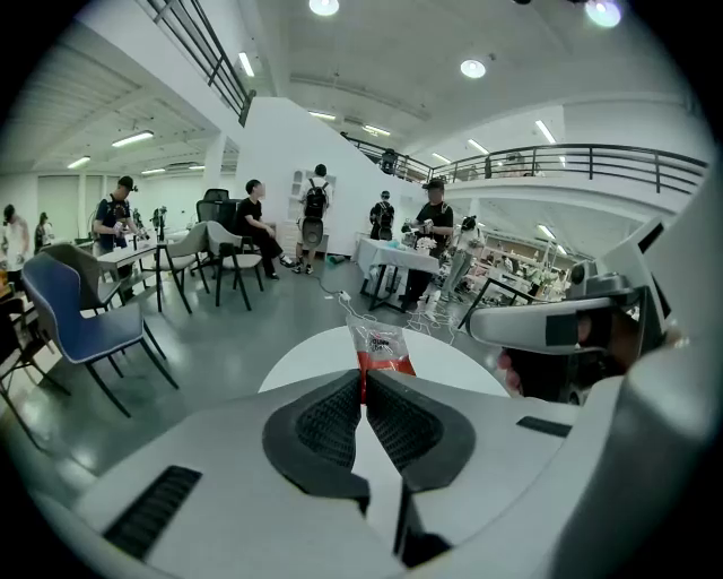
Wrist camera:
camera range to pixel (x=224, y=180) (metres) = 4.41
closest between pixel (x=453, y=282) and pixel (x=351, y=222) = pixel (x=453, y=282)
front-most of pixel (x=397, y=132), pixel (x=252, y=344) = pixel (x=252, y=344)
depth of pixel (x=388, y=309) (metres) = 2.20
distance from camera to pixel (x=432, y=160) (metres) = 7.50
